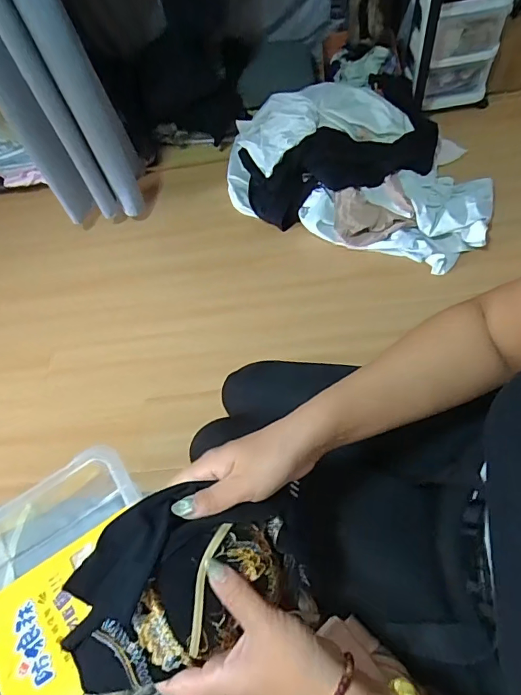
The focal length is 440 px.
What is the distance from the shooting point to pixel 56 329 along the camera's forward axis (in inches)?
52.92

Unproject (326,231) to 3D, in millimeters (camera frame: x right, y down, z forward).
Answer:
(193, -337, 1286)

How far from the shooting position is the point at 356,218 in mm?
1222

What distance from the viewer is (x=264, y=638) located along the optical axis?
1.017ft

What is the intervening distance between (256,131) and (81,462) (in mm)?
1282

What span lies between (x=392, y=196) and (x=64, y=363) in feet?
3.44

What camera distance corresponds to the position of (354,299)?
48.73 inches

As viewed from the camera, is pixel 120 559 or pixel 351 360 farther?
pixel 351 360

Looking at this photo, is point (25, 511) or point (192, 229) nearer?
point (25, 511)

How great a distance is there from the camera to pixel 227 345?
1221mm

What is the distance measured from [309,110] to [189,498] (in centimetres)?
133.3

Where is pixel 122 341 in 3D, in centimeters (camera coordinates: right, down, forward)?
(-40.1, -1.6, 128.2)

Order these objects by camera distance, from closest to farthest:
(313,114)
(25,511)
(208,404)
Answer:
1. (25,511)
2. (208,404)
3. (313,114)

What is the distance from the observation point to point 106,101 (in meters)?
1.33

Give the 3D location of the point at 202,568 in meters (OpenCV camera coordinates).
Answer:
(-0.045, 0.172, 0.343)

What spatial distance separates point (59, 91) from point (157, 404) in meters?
0.88

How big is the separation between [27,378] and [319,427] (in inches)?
45.25

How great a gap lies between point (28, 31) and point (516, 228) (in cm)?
134.3

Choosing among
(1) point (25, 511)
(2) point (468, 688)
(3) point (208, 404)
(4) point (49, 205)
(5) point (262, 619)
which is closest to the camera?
(5) point (262, 619)

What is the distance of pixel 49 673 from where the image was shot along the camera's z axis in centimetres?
52.4

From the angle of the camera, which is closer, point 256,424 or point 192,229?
point 256,424

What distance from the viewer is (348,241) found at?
126.3cm

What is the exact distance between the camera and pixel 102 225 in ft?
4.90
